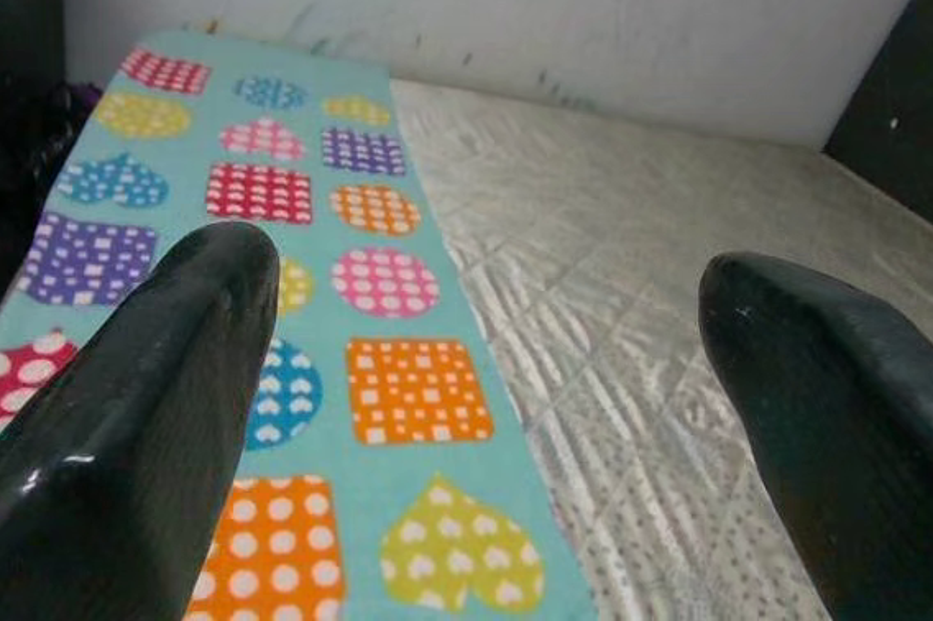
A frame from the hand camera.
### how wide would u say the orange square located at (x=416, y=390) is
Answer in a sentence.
Side to side, the width of the orange square located at (x=416, y=390) is about 13.3 centimeters.

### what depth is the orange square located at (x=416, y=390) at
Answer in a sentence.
The orange square located at (x=416, y=390) sits 66.4 centimeters from the camera.

